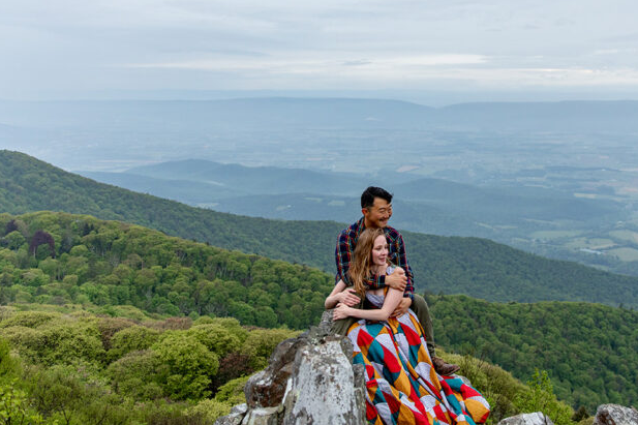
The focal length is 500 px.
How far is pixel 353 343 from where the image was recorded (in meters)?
9.15

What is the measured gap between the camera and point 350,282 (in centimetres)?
940

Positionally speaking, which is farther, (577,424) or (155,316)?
(155,316)

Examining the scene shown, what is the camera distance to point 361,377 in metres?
8.65

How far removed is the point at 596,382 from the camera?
70.4 meters

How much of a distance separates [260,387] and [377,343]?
10.5ft

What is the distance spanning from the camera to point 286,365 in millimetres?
10896

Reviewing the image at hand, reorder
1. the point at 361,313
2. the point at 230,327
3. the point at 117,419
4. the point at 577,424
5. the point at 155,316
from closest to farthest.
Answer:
the point at 361,313, the point at 117,419, the point at 577,424, the point at 230,327, the point at 155,316

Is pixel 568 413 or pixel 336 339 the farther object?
pixel 568 413

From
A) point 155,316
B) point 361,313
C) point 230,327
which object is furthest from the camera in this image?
point 155,316

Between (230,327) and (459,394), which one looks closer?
(459,394)

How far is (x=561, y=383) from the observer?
68226 mm

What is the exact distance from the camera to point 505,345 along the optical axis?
249 ft

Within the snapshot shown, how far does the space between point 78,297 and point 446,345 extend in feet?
189

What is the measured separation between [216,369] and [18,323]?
61.1 ft

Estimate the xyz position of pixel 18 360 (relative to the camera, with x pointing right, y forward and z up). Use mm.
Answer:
(-12781, 24436, -6301)

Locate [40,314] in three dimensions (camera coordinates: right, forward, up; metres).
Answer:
(-24.55, 50.06, -9.01)

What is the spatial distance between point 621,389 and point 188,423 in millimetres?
68465

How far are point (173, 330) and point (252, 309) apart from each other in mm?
35756

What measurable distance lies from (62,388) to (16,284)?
2750 inches

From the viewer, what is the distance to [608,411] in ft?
35.3

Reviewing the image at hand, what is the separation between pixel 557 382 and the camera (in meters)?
68.3

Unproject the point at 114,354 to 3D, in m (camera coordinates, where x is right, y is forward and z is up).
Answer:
(-16.40, 45.24, -11.51)
